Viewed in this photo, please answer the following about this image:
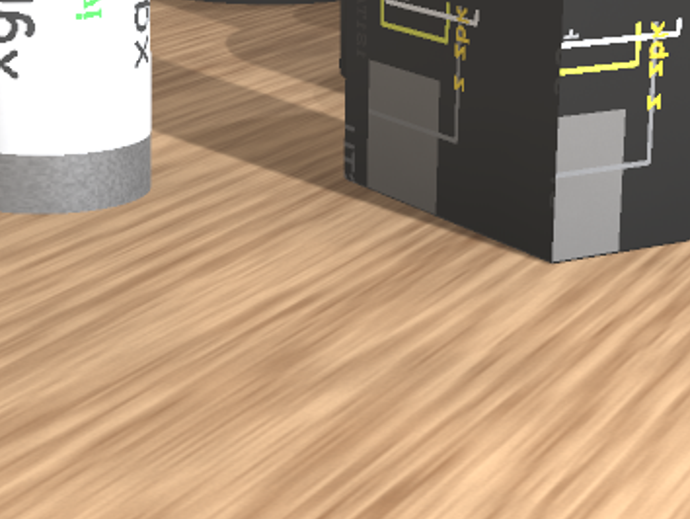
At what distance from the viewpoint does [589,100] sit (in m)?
0.442

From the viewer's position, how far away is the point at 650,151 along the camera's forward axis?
1.493ft

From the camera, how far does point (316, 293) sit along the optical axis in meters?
0.424

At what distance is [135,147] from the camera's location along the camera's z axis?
0.493 m

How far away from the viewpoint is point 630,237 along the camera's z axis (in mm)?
458

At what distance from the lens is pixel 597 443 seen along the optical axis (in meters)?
0.344
